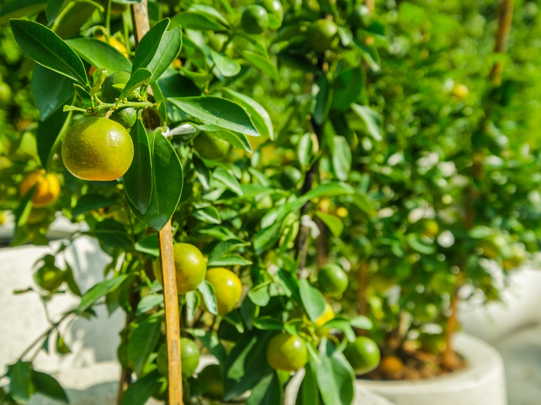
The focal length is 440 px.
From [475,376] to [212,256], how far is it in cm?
71

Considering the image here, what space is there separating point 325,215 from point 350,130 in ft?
0.50

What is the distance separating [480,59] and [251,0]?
1.20m

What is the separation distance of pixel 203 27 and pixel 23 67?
0.58 ft

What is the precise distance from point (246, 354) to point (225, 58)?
0.98 feet

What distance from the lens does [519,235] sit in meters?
0.87

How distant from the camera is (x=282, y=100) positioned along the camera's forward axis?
5.05ft

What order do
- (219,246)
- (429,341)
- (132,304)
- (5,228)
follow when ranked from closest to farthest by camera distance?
(219,246)
(132,304)
(429,341)
(5,228)

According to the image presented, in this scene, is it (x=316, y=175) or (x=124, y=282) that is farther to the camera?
(x=316, y=175)

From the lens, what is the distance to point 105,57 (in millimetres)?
328

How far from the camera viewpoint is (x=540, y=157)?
0.93 meters

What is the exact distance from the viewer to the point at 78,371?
69cm

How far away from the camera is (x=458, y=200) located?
101 cm

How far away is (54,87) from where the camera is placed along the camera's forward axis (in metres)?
0.33

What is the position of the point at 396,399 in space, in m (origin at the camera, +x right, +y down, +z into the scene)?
(0.23, 0.36, 0.81)

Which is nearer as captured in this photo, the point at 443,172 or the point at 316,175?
the point at 316,175

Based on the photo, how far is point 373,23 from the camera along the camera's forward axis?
57cm

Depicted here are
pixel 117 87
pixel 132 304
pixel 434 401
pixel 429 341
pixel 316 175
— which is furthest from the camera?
pixel 429 341

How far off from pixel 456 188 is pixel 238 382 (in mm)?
672

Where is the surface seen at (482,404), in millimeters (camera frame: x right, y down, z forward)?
(395, 377, 830)

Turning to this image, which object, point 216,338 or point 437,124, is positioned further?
point 437,124

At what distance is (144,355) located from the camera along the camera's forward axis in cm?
40

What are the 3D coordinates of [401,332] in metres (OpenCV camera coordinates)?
(0.32, 0.32, 1.10)
